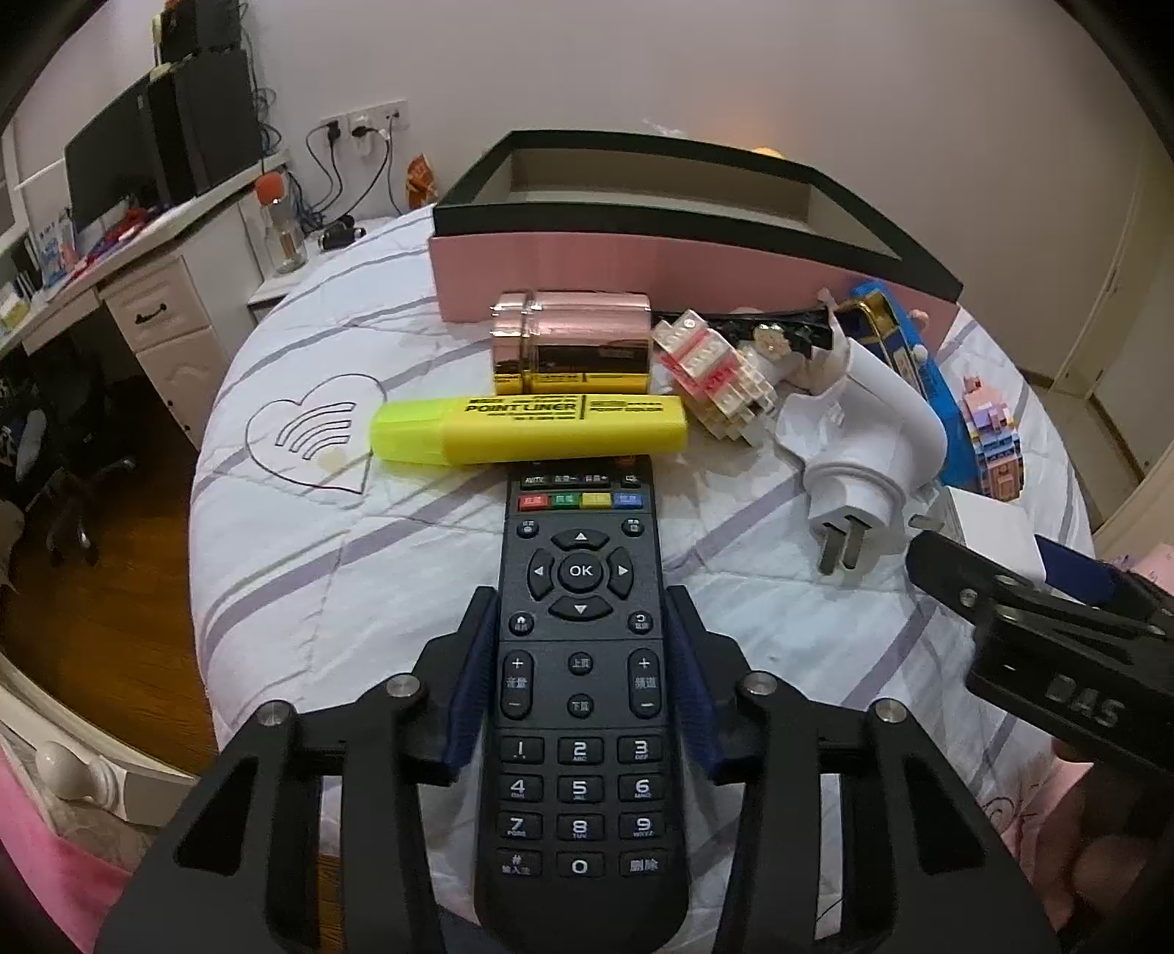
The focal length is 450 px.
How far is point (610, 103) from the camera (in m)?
0.836
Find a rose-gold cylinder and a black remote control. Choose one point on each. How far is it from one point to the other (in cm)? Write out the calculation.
Rose-gold cylinder: pixel (556, 343), depth ≈ 13.8 cm
Black remote control: pixel (580, 836), depth ≈ 7.6 cm
Gap across the image ≈ 12.1 cm
Depth gap = 13.8 - 7.6 = 6.2 cm
Straight-line distance = √(gap across the image² + depth gap²) = √(12.1² + 6.2²) = 13.6 cm
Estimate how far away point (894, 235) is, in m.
0.217
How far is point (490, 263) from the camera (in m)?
0.182
